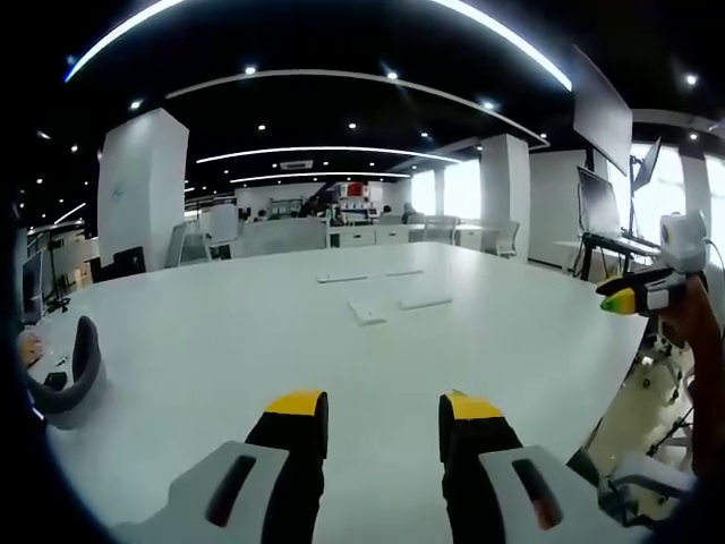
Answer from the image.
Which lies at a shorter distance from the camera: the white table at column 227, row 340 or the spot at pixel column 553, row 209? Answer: the white table at column 227, row 340
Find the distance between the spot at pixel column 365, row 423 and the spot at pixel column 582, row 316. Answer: approximately 43.5 centimetres
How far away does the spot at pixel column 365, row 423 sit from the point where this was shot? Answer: approximately 17.8 centimetres
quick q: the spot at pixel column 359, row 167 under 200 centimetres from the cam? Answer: nope
